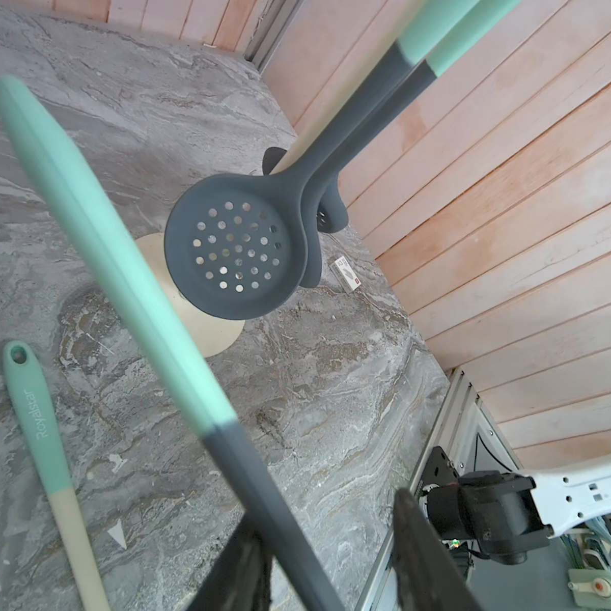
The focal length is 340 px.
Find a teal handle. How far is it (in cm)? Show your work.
Location: (26, 385)
Edge pixels: (13, 341), (59, 491)
Size in the image = sqrt((59 - 13)^2 + (491 - 341)^2) = 157 px
Actual size ≈ 10.9 cm
Distance = focal length * actual size / size in the image = 340 * 10.9 / 157 = 23.6 cm
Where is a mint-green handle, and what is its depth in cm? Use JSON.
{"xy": [57, 168], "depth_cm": 5.7}
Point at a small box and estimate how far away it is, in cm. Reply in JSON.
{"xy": [345, 274], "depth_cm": 56.7}
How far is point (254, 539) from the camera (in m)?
0.073
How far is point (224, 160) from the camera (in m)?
0.492
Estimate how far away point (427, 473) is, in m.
0.514
